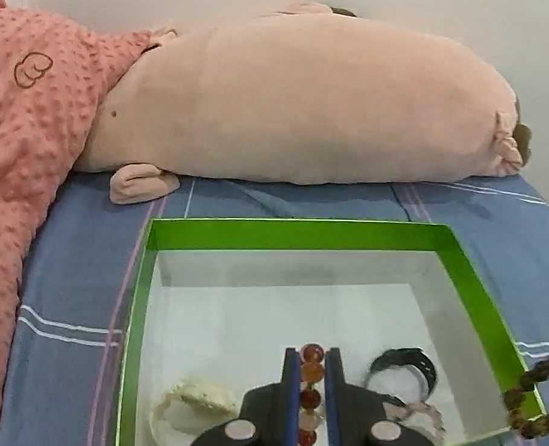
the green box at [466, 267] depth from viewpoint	29.6 centimeters
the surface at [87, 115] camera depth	39.6 centimeters
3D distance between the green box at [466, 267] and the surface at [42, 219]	44.0 centimeters
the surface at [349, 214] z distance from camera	45.0 centimeters
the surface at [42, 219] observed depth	36.2 centimeters
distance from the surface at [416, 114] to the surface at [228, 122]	22.7 centimeters
